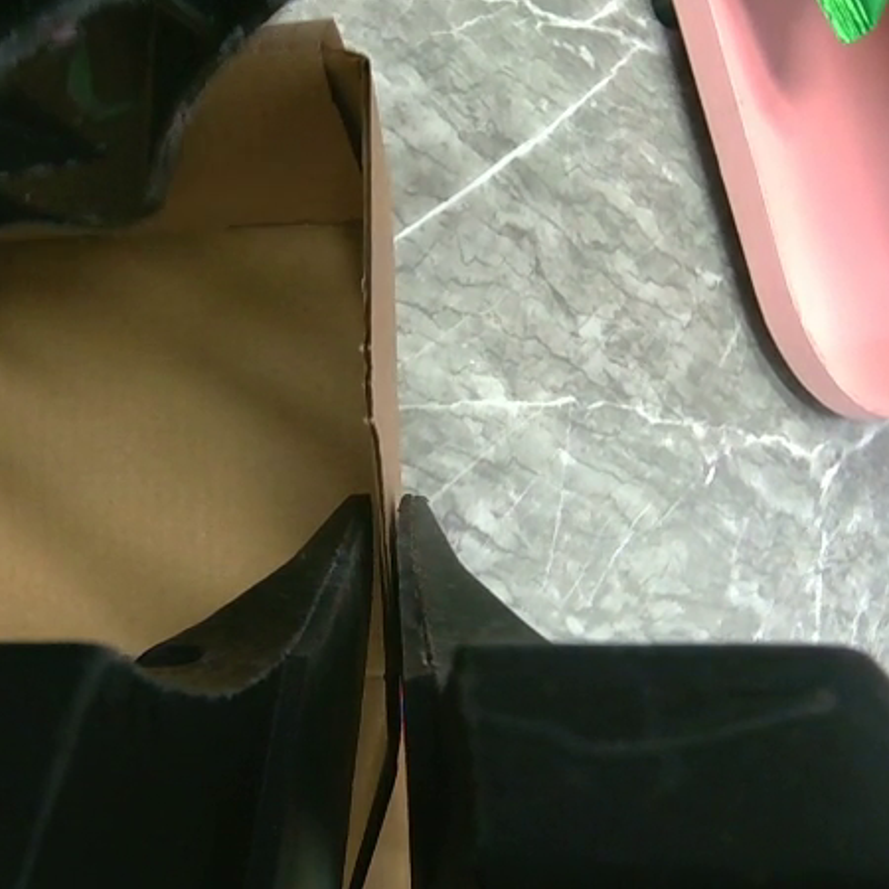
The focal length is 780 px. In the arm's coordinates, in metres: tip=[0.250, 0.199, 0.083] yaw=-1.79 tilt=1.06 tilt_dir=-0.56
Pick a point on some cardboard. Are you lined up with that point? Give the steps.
Cardboard: at (72, 437)
Where the gripper would land if lowered straight down: (249, 506)
Error right in the picture ~ -0.048 m
Error up in the picture ~ 0.016 m
Picture right, in the arm's axes = (cos(yaw), sin(yaw)) = (cos(-1.79), sin(-1.79)) = (-0.217, -0.976)
Picture up, in the arm's axes = (-sin(yaw), cos(yaw)) = (0.976, -0.217)
Move = error right * picture right + error up * picture up = -0.048 * (-0.217, -0.976) + 0.016 * (0.976, -0.217) = (0.026, 0.043) m
Target = tip + move = (0.250, 0.199) + (0.026, 0.043) = (0.276, 0.242) m
Distance to move = sqrt(0.026**2 + 0.043**2) = 0.050 m
Lined up (within 0.02 m)? 0.050 >= 0.02, so no
